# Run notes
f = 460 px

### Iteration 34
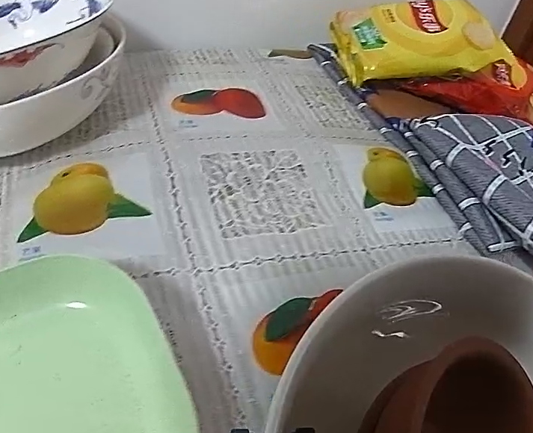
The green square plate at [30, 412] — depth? By my estimate, the green square plate at [30, 412] is 0.182 meters from the camera.
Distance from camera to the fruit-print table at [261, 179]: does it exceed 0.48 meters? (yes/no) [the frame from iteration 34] No.
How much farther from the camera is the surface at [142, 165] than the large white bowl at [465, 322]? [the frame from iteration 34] The front-to-back separation from the large white bowl at [465, 322] back to the surface at [142, 165] is 0.198 meters.

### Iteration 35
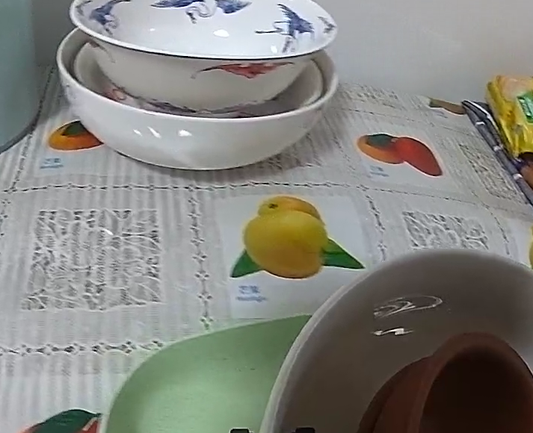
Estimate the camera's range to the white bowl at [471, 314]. The depth at the white bowl at [471, 314] is 0.126 meters.
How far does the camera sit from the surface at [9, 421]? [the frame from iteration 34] The depth at the surface at [9, 421] is 0.176 meters.

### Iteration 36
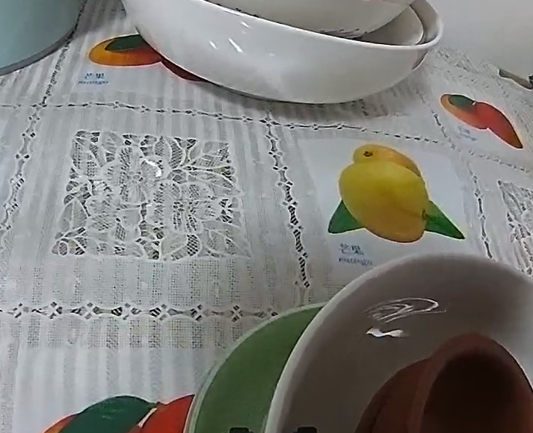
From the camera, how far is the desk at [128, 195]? By my estimate, the desk at [128, 195] is 0.194 meters from the camera.

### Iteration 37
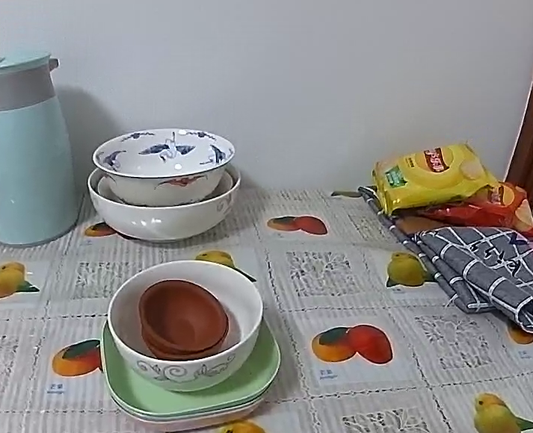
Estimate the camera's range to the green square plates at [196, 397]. Looking through the camera, the green square plates at [196, 397] are about 0.334 meters away.
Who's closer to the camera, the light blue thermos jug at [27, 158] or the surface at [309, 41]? In the depth comparison of the light blue thermos jug at [27, 158] and the surface at [309, 41], the closer one is the light blue thermos jug at [27, 158].
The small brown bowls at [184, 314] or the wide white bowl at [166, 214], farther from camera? Given the small brown bowls at [184, 314] and the wide white bowl at [166, 214], the farther one from the lens is the wide white bowl.
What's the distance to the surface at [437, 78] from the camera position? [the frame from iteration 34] The estimated depth of the surface at [437, 78] from the camera is 0.465 meters.
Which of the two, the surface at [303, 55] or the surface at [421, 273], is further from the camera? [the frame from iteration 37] Of the surface at [303, 55] and the surface at [421, 273], the camera is farther from the surface at [303, 55].
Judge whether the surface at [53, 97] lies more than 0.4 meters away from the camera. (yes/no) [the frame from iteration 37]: Yes.
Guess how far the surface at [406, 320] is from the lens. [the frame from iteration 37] Along the camera's viewing axis, the surface at [406, 320] is 0.477 meters out.
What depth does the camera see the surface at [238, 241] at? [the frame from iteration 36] Measured from the camera, the surface at [238, 241] is 0.192 meters away.
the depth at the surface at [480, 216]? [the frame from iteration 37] From the lens, the surface at [480, 216] is about 0.656 meters away.
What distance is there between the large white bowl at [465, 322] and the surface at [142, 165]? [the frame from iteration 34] A string stretched from the large white bowl at [465, 322] to the surface at [142, 165] would measure 0.257 meters.
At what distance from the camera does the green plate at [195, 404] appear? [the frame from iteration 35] The estimated depth of the green plate at [195, 404] from the camera is 0.189 meters.
